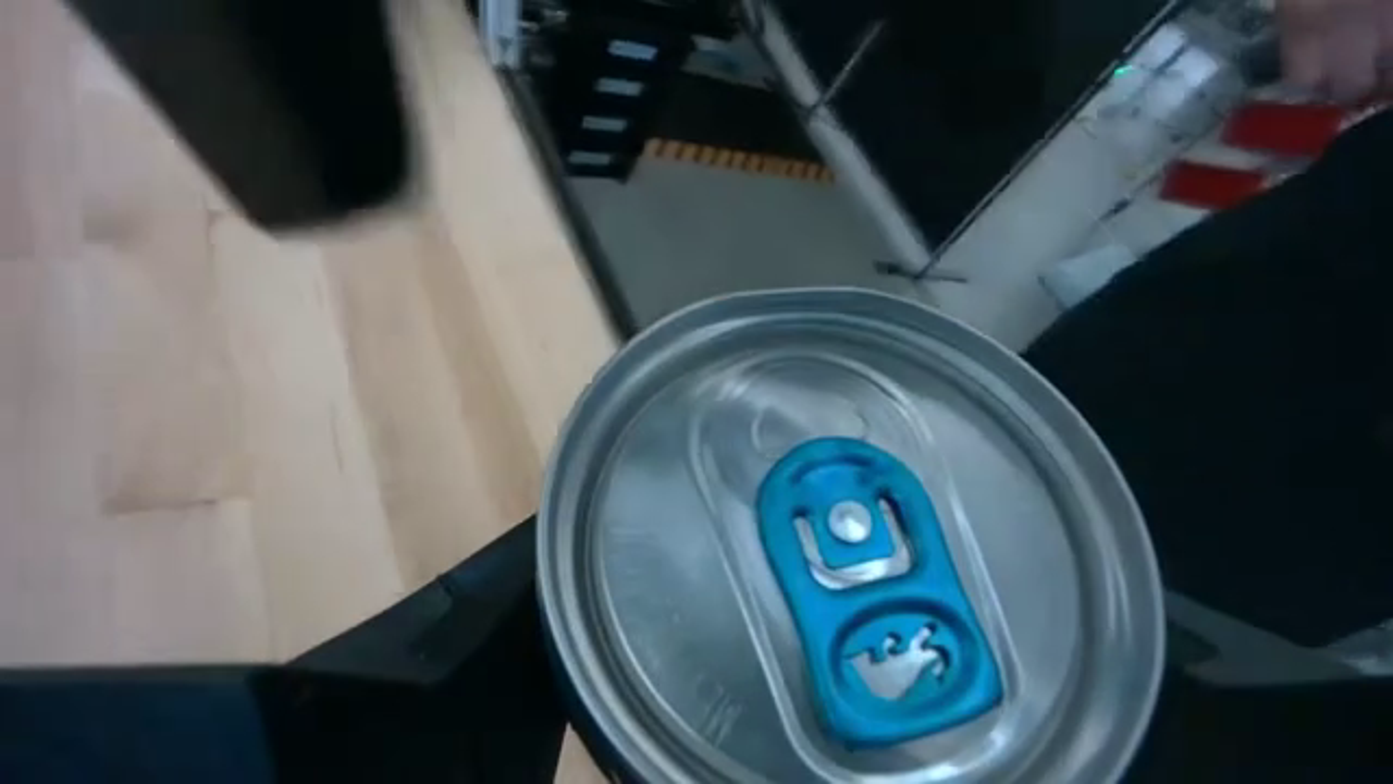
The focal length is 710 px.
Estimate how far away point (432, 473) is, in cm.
31.2
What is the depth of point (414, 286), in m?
0.367
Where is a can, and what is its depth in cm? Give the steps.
Position in the image: (849, 578)
Edge pixels: (538, 535), (1145, 535)
Size in the image = 1145 − 538 = 607 px
True size ≈ 6.4 cm
Distance = focal length × true size / size in the image = 710 × 6.4 / 607 = 7.5 cm
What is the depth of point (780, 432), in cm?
7.8
